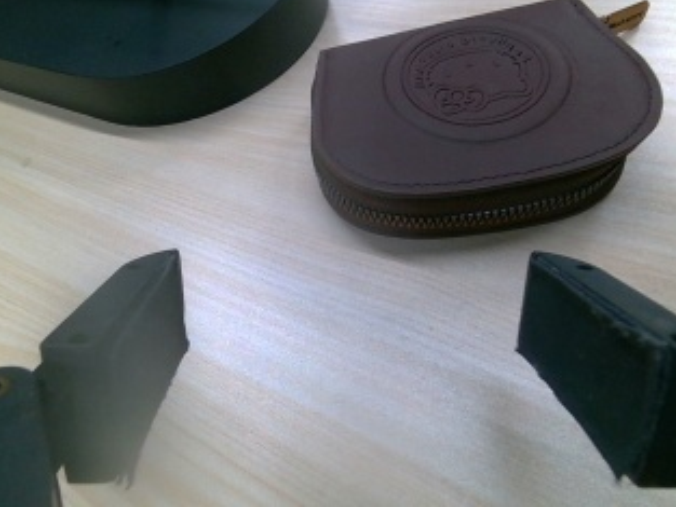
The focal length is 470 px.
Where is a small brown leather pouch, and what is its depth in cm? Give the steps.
Pixel: (484, 113)
Endpoints: (314, 162), (657, 86)
Size in pixels = sqrt((657 - 314)^2 + (162 - 86)^2) = 351 px
Real size ≈ 10.7 cm
Distance = focal length * real size / size in pixels = 470 * 10.7 / 351 = 14.3 cm
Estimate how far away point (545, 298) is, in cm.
8.8
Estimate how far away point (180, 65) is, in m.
0.195
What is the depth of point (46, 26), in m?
0.301
